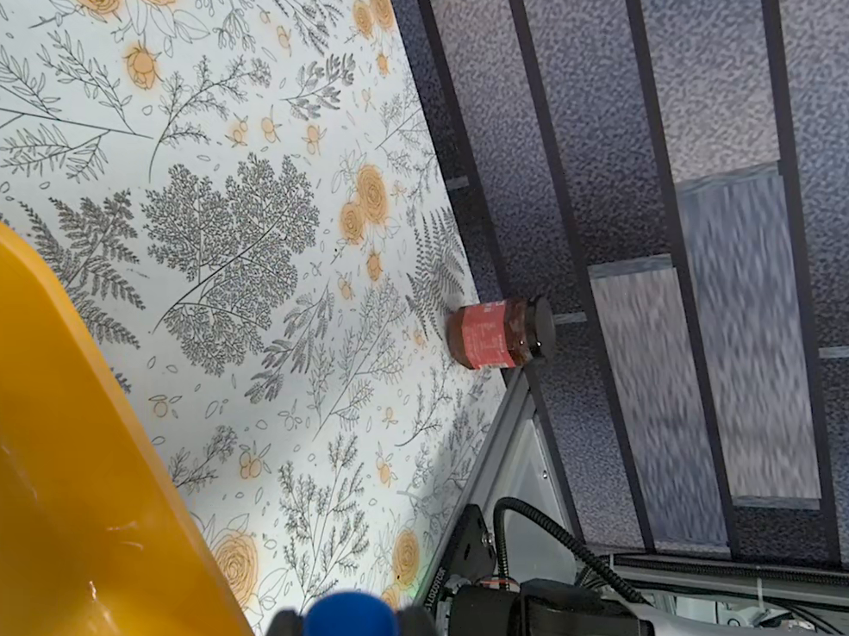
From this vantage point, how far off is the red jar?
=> 50.4 centimetres
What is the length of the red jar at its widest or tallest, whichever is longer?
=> 9.1 centimetres
